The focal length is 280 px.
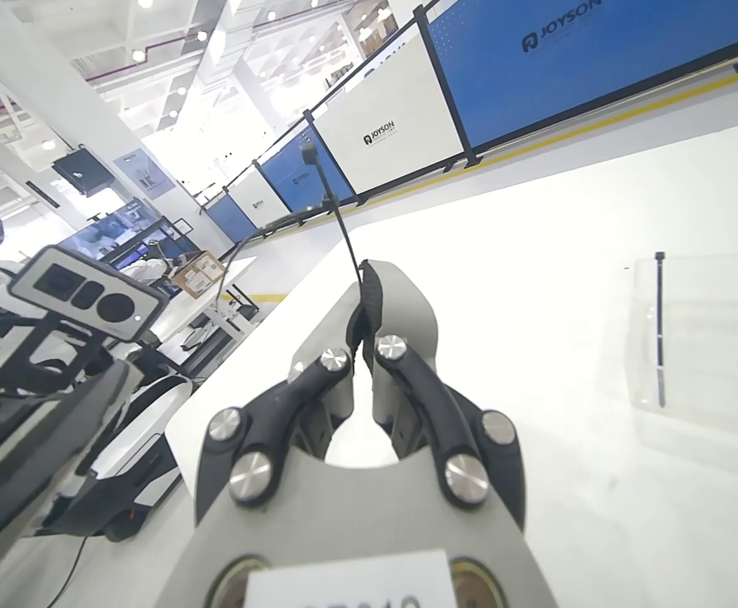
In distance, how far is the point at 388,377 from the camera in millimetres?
84

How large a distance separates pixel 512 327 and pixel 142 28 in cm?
541.1

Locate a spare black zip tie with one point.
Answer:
(658,321)

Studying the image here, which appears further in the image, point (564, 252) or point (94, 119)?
point (94, 119)

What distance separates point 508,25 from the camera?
1.44m

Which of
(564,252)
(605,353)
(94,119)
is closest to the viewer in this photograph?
(605,353)

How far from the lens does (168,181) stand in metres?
3.64

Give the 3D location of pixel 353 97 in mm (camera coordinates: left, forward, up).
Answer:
(129, 2264, 1814)

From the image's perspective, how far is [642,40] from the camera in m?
1.24

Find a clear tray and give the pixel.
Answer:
(701,344)

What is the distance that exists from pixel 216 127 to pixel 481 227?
17.997 feet

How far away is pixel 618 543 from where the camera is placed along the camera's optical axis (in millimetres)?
141

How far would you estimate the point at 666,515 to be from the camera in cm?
13.6

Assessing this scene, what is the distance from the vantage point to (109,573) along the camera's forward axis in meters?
1.35

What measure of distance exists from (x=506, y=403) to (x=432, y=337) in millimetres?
160

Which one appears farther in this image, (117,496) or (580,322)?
(117,496)

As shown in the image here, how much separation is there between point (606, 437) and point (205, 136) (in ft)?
18.71

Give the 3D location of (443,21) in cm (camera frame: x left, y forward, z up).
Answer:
(-47.4, 157.7, 179.2)

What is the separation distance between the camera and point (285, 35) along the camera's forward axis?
4096 mm
